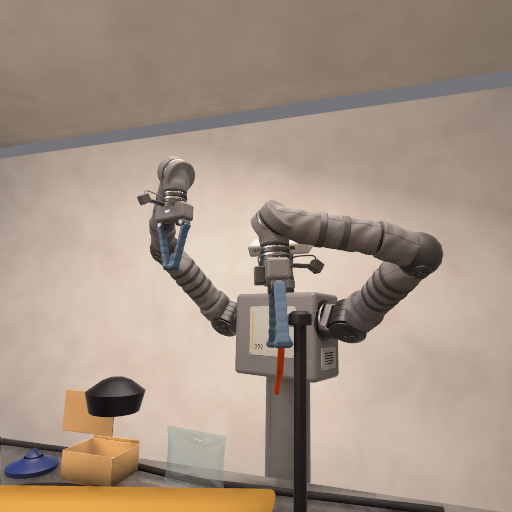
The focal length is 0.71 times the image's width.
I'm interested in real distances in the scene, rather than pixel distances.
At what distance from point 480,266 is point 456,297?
0.688 feet

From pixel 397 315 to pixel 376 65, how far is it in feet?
4.661

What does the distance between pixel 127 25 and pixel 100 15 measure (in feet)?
0.412

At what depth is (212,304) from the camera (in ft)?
4.346

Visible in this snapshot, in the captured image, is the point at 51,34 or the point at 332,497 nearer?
the point at 332,497

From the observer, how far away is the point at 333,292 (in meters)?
2.201

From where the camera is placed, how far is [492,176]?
205.4 cm

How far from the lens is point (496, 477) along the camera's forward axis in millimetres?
1821

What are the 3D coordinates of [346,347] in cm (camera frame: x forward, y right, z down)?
(212.7, 52.0, 52.6)

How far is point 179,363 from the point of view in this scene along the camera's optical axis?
2411 mm

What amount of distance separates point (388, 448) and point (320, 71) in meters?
2.142

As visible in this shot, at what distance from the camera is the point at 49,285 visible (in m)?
2.831

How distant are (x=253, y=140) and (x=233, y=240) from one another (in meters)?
0.704

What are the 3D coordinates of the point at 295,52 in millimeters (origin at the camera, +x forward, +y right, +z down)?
(2013, 215, -1107)

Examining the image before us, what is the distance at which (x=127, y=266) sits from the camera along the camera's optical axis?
2654 mm

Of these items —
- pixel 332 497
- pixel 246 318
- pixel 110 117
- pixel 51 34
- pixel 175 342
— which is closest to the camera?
pixel 332 497

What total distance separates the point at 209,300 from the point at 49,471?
0.651 metres

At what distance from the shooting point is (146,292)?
257.2cm

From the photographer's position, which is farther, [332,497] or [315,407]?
[315,407]

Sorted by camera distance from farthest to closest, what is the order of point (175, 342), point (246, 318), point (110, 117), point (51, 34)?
point (110, 117) → point (175, 342) → point (51, 34) → point (246, 318)

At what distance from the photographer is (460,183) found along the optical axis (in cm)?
209.7

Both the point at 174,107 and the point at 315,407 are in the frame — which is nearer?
the point at 315,407

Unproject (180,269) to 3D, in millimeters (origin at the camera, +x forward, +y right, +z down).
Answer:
(1245, -254, 45)
